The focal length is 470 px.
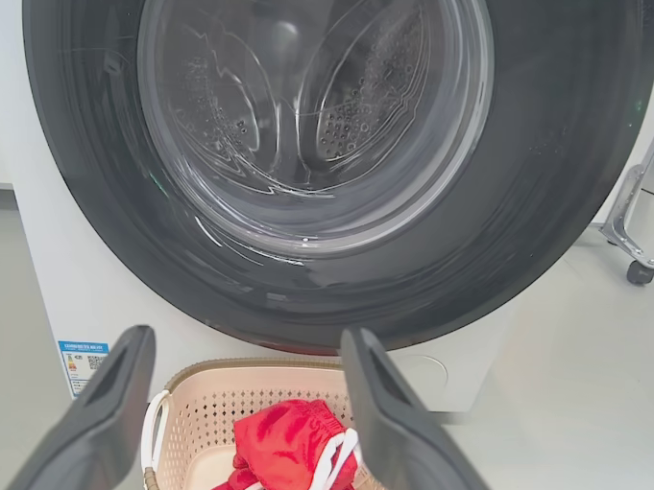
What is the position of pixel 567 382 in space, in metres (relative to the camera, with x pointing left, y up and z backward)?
(-0.408, -0.238, -0.838)

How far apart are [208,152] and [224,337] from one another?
22.6cm

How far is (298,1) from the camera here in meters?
0.442

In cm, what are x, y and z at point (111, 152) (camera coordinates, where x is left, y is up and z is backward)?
(20.3, 8.8, -43.0)

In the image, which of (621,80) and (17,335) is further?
(17,335)

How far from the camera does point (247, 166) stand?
50.8cm

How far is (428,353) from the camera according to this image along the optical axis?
62.4cm

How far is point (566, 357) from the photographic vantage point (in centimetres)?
90.3

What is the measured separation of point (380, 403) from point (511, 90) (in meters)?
0.397

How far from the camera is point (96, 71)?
40.4 centimetres

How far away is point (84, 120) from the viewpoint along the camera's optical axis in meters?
0.409

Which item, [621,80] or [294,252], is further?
[294,252]

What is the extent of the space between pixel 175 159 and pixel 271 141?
4.01 inches

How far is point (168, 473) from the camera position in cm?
46.8

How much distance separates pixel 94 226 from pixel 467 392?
1.764 feet

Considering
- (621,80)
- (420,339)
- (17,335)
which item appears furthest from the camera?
(17,335)

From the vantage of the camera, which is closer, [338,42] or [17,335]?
[338,42]

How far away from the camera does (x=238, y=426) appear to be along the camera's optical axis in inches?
20.13

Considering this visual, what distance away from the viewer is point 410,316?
0.448 meters

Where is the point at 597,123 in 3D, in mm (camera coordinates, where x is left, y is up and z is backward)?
(-177, 79, -344)

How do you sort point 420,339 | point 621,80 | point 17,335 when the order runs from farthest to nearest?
point 17,335, point 420,339, point 621,80

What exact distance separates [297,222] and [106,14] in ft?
0.873

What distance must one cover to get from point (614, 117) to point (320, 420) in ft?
1.200
